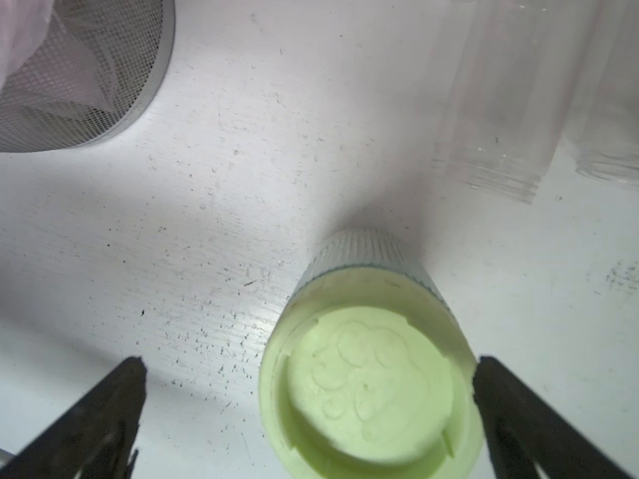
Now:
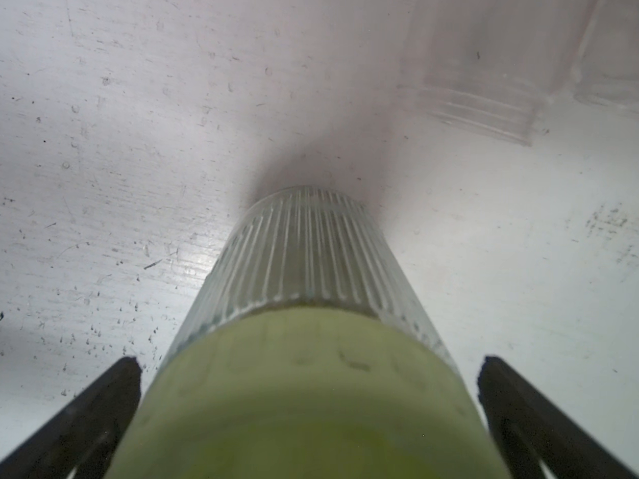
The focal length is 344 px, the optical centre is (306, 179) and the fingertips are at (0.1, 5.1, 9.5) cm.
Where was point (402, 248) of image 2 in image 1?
[443, 286]
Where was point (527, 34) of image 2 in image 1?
[530, 125]
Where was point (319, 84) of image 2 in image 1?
[378, 157]
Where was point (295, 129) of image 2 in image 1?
[359, 188]
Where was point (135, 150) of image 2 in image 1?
[248, 199]
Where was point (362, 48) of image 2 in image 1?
[408, 134]
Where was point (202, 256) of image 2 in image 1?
[286, 280]
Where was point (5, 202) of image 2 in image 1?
[160, 230]
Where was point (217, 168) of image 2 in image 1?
[302, 213]
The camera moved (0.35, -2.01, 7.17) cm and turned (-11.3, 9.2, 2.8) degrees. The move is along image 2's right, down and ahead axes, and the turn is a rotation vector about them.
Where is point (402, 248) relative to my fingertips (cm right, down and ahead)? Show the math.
In image 1: (443, 286)
Lens distortion: small, but non-square pixels can throw off triangulation
Depth ~ 19.8 cm
Right of the camera ~ 5.5 cm
Down from the camera ~ 3.7 cm
From the fingertips = (right, down, depth) - fingertips = (5.5, 3.7, 19.8) - (0.1, 5.1, 9.5) = (5.4, -1.4, 10.3) cm
Between the fingers? no
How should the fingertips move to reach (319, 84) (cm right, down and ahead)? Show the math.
In image 1: (378, 157)
Lens distortion: small
With the camera's turn undone = (378, 157) rotated by (11.3, -9.2, -2.8) degrees = (320, 86)
Parallax in y = 86 - 84 = 2 px, too small to triangulate
Depth ~ 17.7 cm
Right of the camera ~ 0.7 cm
Down from the camera ~ -4.5 cm
From the fingertips = (right, down, depth) - fingertips = (0.7, -4.5, 17.7) - (0.1, 5.1, 9.5) = (0.6, -9.6, 8.2) cm
Between the fingers? no
